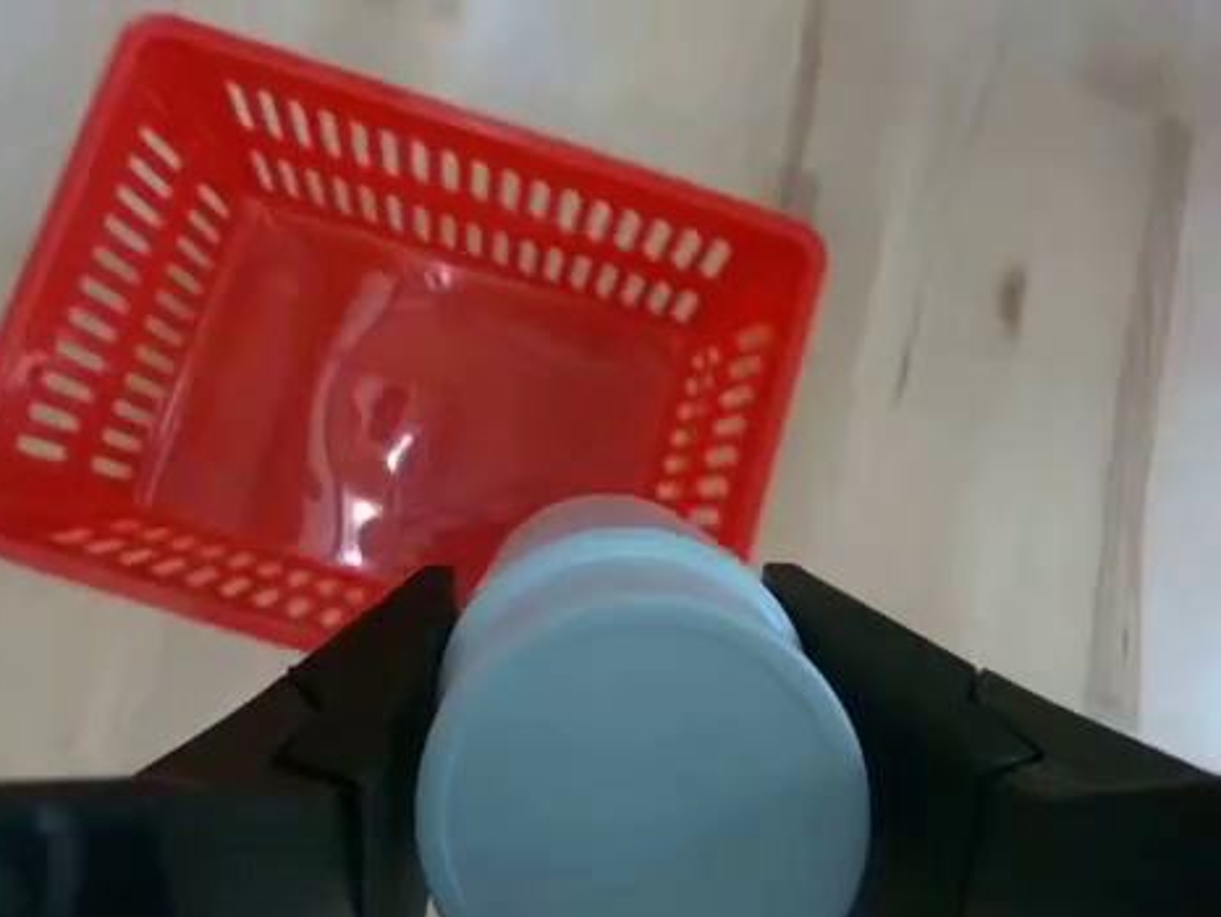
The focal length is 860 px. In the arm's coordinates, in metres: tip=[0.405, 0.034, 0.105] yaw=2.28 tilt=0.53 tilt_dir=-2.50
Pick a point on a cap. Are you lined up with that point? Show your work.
Cap: at (645, 748)
Where the gripper would land: (627, 612)
Offset right in the picture ≈ -0.005 m (measured parallel to the ground, though from here the point appears right of the landing spot)
Offset up in the picture ≈ -0.010 m
Picture right, in the arm's axes = (cos(yaw), sin(yaw)) = (cos(2.28), sin(2.28)) = (-0.651, 0.759)
Picture up, in the arm's axes = (-sin(yaw), cos(yaw)) = (-0.759, -0.651)
Move = offset right × picture right + offset up × picture up = -0.005 × (-0.651, 0.759) + (-0.010) × (-0.759, -0.651) = (0.011, 0.003) m
Target = tip + move = (0.405, 0.034) + (0.011, 0.003) = (0.416, 0.037) m
Length of the move = √(0.011² + 0.003²) = 0.011 m
Lined up (within 0.02 m)? 0.011 < 0.02, so yes
